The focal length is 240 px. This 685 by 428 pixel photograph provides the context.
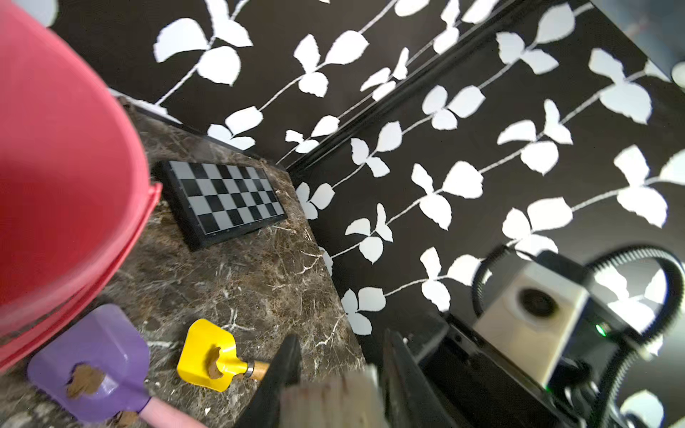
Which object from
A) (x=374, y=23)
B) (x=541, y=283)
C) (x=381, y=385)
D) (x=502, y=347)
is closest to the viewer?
(x=381, y=385)

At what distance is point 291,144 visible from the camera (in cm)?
77.7

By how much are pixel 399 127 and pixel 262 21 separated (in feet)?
1.620

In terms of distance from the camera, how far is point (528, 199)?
625mm

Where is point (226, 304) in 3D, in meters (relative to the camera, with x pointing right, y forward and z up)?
(-0.177, 0.387, -0.146)

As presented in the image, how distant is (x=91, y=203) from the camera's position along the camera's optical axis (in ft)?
0.548

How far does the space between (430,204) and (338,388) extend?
0.716 m

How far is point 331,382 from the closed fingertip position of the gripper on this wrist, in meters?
0.027

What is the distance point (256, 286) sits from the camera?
0.463 metres

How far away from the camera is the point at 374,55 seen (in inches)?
24.31

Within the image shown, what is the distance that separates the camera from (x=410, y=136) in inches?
30.22

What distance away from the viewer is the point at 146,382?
25.9cm

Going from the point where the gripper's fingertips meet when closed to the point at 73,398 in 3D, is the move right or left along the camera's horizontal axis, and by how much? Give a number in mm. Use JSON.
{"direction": "left", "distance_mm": 222}

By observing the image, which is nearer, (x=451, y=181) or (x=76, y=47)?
(x=76, y=47)

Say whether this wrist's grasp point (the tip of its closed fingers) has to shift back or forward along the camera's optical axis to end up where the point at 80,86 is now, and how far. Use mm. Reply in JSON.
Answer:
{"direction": "forward", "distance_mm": 72}

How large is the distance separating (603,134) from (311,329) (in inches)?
32.33

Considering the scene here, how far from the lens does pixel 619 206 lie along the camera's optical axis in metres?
0.554

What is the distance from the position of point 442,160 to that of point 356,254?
0.382m

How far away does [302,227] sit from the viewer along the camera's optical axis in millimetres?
741

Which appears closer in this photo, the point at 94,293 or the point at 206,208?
the point at 94,293

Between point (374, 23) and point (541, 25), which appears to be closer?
point (374, 23)

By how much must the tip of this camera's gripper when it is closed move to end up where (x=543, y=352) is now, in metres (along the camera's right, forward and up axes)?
(0.132, 0.057, -0.036)

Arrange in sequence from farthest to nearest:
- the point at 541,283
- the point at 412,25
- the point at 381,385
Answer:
the point at 412,25
the point at 541,283
the point at 381,385

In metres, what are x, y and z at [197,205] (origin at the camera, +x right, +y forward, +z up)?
(-0.228, 0.393, 0.004)

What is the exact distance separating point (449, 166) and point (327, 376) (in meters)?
0.742

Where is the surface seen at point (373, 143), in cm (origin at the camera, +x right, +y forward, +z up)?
(12.7, 81.5, 20.5)

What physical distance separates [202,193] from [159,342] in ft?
0.715
